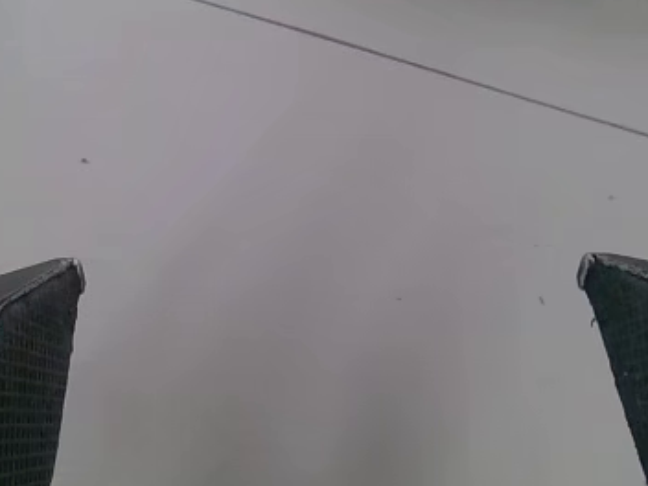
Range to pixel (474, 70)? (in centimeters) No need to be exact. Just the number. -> 33
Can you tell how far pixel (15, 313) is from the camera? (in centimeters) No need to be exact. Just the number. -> 7
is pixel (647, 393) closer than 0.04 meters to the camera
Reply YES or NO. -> NO.
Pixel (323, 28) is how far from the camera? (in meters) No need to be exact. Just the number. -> 0.33
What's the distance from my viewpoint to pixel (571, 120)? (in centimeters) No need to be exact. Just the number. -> 31
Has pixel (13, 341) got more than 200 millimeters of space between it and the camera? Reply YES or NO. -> NO.
